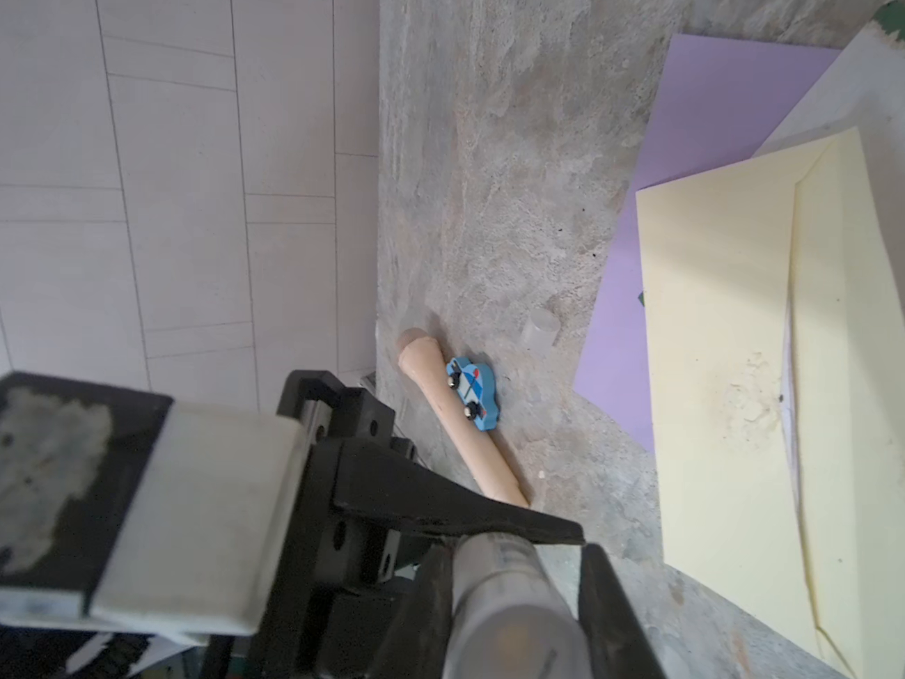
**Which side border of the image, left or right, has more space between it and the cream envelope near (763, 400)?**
Left

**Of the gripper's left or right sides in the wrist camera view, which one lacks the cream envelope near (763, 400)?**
Left

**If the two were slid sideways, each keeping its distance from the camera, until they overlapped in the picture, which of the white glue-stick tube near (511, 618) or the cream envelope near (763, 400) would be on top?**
The white glue-stick tube

